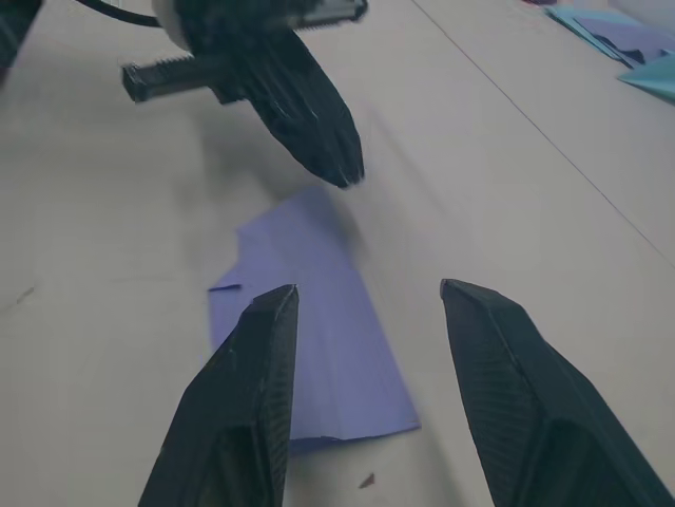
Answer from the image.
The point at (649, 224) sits 26.8 centimeters from the camera.
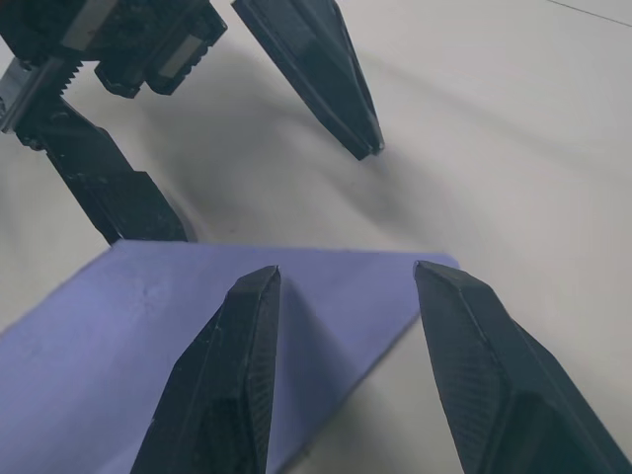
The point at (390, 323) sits 10.9 centimeters from the camera.
